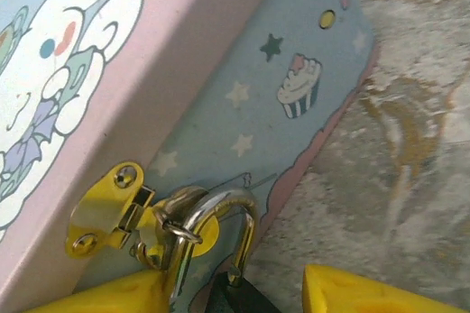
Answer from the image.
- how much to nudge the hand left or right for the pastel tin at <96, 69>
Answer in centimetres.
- 2.9 centimetres to the left.
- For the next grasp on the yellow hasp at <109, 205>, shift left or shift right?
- Left.
